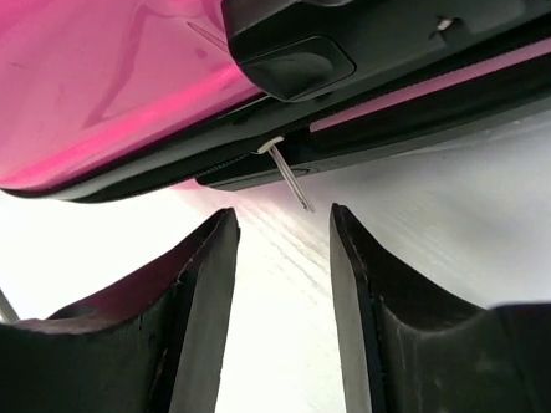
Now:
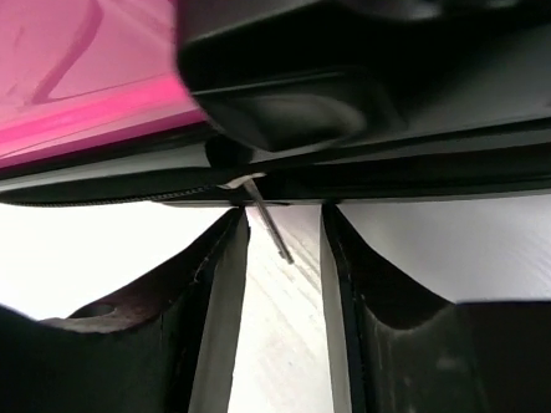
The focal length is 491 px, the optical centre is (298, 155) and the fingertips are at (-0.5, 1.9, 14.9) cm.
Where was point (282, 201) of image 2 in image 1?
[300, 166]
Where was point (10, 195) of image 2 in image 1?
[92, 195]
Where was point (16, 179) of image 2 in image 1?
[96, 178]
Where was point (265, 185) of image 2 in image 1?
[285, 153]
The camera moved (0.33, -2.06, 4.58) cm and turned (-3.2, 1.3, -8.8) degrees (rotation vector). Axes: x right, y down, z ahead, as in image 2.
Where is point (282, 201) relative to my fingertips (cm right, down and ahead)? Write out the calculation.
Match in image 1: (300, 166)
Lens distortion: small
Without the rotation = (300, 166) rotated by (3.2, -1.3, 8.8) degrees = (289, 138)
Parallax in y = 138 - 201 = -63 px
Pixels from centre = 138 - 155 = -17 px
Depth = (focal length * move down - pixels from centre * move ahead) / parallax = (491 * (-2.06) - (-17) * 4.58) / (-63) = (-1011.46 - (-77.86)) / (-63) = -933.6 / (-63) = 14.8 cm
Right of the camera = (x - centre x) * depth / focal length = (282 - 298) * 14.8 / 491 = -0.5 cm
Down from the camera = (y - centre y) * depth / focal length = (201 - 155) * 14.8 / 491 = 1.4 cm
Offset = (right, down, depth) - fingertips = (-0.5, 1.4, 14.8) - (-0.5, 1.9, 14.9) = (0.0, -0.5, -0.1) cm
Between the fingers? yes
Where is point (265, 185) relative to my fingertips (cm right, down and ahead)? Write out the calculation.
Match in image 1: (285, 153)
Lens distortion: small
Without the rotation = (285, 153) rotated by (3.2, -1.3, 8.8) degrees = (276, 123)
Parallax in y = 123 - 185 = -62 px
Pixels from centre = 123 - 155 = -32 px
Depth = (focal length * move down - pixels from centre * move ahead) / parallax = (491 * (-2.06) - (-32) * 4.58) / (-62) = (-1011.46 - (-146.56)) / (-62) = -864.9 / (-62) = 13.9 cm
Right of the camera = (x - centre x) * depth / focal length = (265 - 298) * 13.9 / 491 = -0.9 cm
Down from the camera = (y - centre y) * depth / focal length = (185 - 155) * 13.9 / 491 = 0.8 cm
Offset = (right, down, depth) - fingertips = (-0.9, 0.8, 13.9) - (-0.5, 1.9, 14.9) = (-0.4, -1.1, -1.0) cm
Between the fingers? maybe
